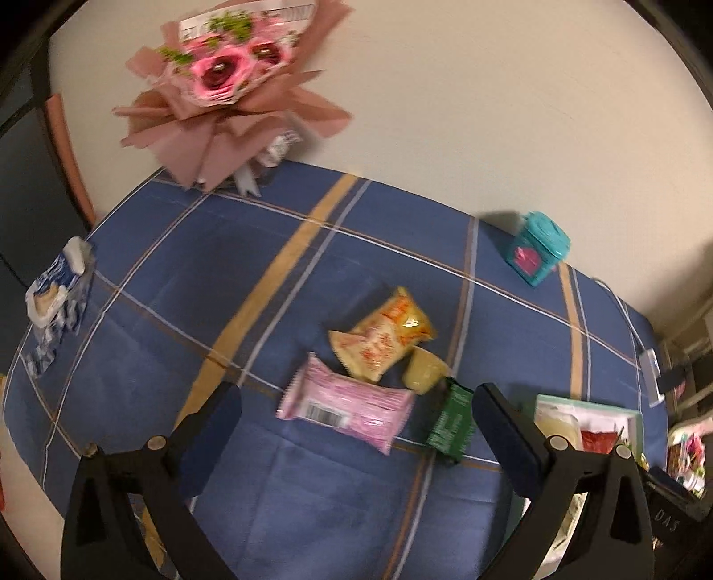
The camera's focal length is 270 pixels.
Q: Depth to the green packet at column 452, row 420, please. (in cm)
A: about 22.6 centimeters
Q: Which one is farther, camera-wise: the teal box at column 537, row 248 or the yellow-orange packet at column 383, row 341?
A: the teal box
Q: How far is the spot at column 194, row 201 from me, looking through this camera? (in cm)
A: about 37.5 centimeters
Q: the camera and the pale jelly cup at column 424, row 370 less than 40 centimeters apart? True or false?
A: true
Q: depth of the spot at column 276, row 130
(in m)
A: about 0.243 meters
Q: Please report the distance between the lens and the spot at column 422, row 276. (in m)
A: about 0.344 meters
